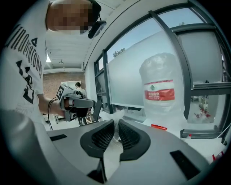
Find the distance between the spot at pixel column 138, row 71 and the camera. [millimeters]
902

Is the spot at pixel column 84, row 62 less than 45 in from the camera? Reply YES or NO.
NO

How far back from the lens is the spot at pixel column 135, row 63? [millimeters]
914

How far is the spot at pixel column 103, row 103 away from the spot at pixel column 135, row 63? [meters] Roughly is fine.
1.86

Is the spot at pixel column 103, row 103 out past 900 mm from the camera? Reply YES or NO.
YES

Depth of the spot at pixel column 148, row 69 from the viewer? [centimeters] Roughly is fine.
27

